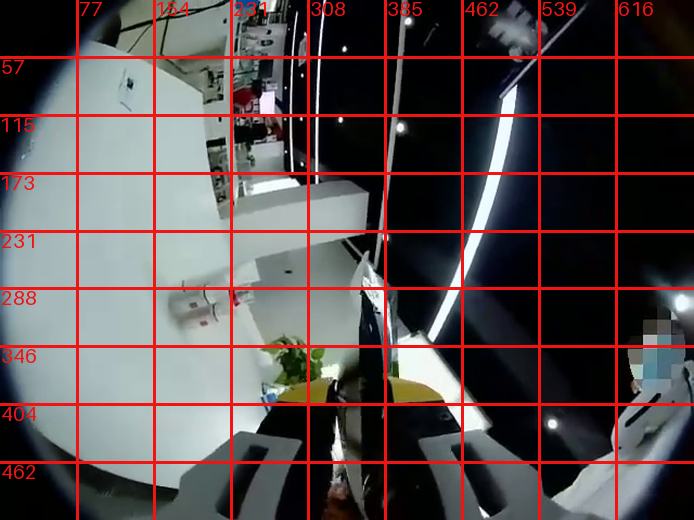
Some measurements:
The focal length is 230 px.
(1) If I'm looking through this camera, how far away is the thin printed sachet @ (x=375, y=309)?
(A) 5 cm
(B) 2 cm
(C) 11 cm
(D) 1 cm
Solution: C
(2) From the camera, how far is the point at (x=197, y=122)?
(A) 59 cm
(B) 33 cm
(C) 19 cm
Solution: A
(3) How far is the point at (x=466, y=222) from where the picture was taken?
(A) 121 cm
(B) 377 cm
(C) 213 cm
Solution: C
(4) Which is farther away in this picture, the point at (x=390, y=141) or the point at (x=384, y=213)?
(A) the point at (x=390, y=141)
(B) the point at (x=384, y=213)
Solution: B
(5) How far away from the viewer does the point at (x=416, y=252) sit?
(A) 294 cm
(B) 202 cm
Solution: A
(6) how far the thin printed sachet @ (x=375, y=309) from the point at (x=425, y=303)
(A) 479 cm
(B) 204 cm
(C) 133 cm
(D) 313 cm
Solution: D
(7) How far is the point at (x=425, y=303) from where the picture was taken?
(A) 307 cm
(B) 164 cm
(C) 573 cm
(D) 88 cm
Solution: A
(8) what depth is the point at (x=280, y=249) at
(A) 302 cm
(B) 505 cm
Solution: A
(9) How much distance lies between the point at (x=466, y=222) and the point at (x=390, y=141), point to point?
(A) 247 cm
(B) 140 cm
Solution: B
